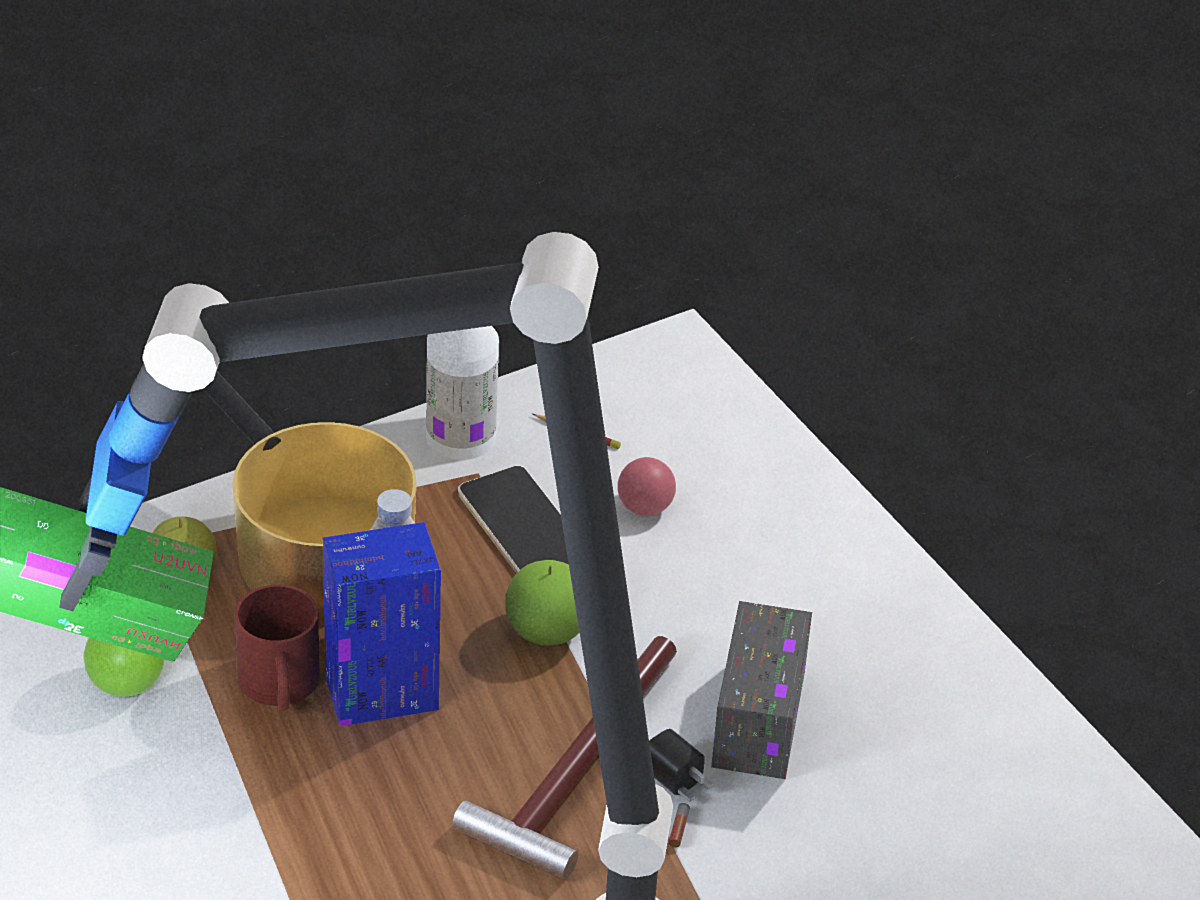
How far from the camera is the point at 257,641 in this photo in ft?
9.072

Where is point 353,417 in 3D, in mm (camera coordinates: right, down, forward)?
(-347, -46, 4407)

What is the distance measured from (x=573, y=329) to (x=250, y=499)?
869 millimetres

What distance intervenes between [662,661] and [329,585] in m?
0.325

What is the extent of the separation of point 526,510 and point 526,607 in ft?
0.618

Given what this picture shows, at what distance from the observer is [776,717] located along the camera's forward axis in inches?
107.39

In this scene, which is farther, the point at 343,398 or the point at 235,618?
the point at 343,398

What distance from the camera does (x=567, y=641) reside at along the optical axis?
9.424 ft

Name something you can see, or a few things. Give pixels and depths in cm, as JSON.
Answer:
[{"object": "ball", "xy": [646, 486], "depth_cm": 298.7}, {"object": "box", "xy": [761, 690], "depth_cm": 274.9}]

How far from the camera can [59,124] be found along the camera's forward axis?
4.892m

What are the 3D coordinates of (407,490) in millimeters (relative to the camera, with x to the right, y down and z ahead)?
(-181, 38, 2946)

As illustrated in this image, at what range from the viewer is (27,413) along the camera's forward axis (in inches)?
172.54

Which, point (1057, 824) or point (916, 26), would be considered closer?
point (1057, 824)

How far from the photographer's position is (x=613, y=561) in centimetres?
232.2

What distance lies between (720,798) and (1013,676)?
319 millimetres

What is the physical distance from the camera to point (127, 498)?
2306mm

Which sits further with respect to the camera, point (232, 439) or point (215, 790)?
point (232, 439)

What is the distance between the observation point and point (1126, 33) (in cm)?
521.4
